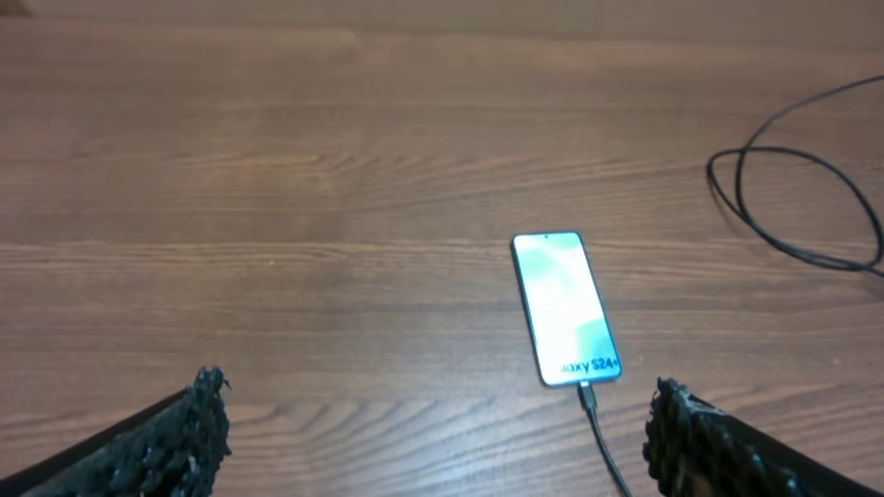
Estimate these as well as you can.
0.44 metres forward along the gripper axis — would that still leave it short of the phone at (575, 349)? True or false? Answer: False.
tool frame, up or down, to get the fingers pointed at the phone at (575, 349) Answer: Down.
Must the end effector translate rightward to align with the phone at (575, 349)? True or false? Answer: True.
